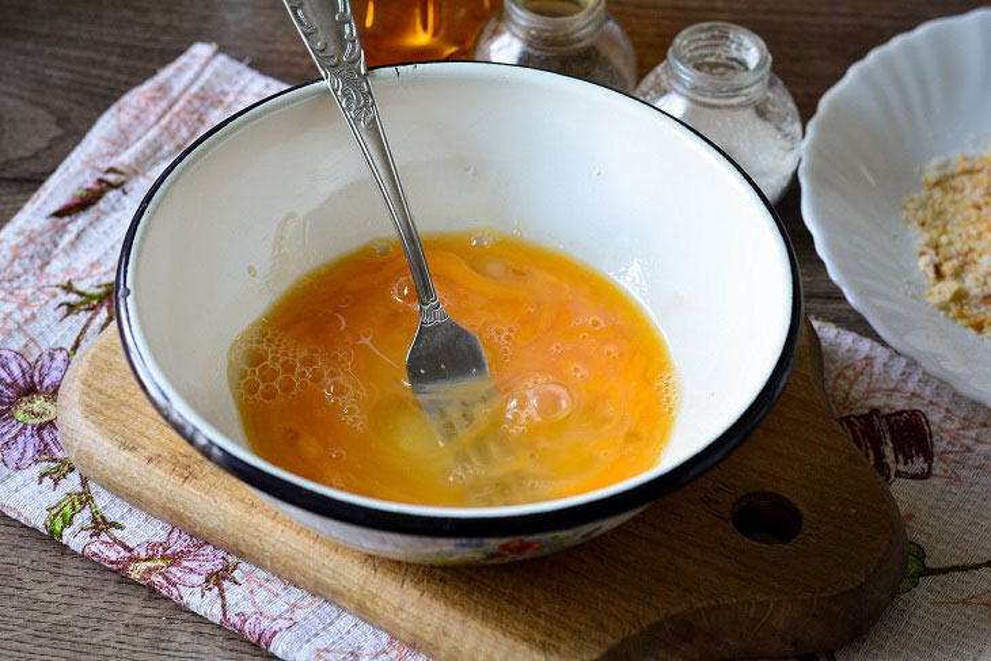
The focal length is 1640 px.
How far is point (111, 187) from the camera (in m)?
0.521
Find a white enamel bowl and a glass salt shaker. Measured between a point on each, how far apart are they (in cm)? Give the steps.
White enamel bowl: at (464, 182), depth ≈ 46.9 cm
Glass salt shaker: at (731, 99), depth ≈ 50.3 cm
Gap in the image plane ≈ 8.6 cm
Depth gap = 50.3 - 46.9 = 3.4 cm
Total distance = √(gap in the image plane² + depth gap²) = √(8.6² + 3.4²) = 9.2 cm
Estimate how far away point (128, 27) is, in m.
0.592
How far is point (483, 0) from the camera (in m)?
0.565
